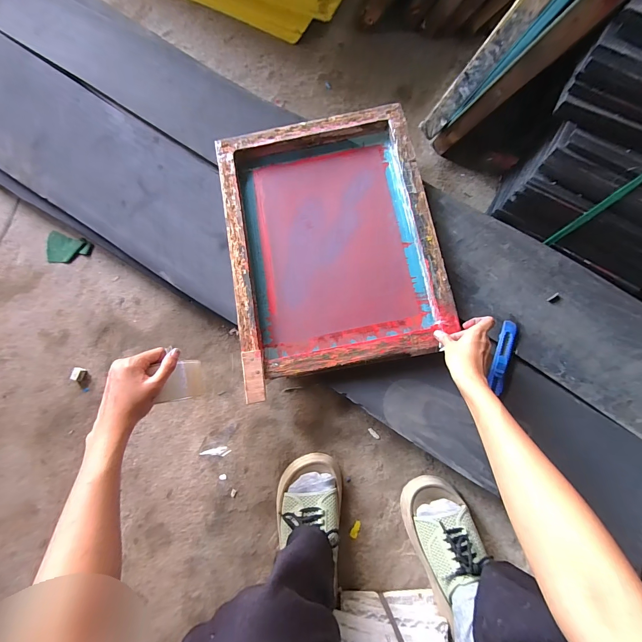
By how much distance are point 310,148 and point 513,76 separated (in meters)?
0.343

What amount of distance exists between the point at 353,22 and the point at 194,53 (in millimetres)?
379

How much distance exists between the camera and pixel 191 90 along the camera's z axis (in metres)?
0.650

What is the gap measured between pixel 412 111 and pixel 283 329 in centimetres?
57.8

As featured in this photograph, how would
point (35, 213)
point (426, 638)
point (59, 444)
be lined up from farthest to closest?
point (35, 213), point (59, 444), point (426, 638)

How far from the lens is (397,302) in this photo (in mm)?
555

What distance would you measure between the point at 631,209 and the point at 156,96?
863 millimetres

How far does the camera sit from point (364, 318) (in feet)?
1.828

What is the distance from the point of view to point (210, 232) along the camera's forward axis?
59.7 cm

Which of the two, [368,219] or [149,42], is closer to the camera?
[368,219]

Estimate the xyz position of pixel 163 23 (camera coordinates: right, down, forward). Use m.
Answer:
(-0.382, -0.720, 0.759)

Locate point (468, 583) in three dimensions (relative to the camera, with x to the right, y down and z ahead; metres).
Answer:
(0.203, 0.359, 0.430)

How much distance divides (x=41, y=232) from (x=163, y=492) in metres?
0.578

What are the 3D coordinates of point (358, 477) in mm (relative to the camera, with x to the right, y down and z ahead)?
(66, 271, 544)

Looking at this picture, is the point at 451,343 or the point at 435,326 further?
the point at 435,326

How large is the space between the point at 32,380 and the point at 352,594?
0.674 m

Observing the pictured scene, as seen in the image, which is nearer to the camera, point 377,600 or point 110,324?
point 377,600

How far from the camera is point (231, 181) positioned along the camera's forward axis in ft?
1.885

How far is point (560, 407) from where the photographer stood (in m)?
0.514

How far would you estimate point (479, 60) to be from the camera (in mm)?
471

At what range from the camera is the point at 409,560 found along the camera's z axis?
1.697ft

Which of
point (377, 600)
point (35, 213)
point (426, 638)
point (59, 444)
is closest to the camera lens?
point (426, 638)

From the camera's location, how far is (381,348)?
0.506 meters
